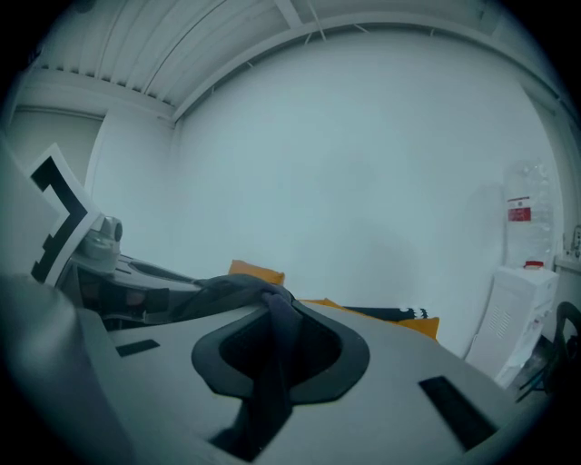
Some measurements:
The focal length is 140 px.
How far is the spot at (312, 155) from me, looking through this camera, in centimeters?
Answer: about 66.5 centimeters
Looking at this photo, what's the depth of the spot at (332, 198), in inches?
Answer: about 25.1 inches
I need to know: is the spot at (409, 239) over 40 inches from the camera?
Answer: no
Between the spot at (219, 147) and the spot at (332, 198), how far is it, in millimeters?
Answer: about 997 millimeters
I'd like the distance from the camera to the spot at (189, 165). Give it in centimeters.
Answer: about 111.8 centimeters
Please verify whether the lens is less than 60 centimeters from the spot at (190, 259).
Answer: no
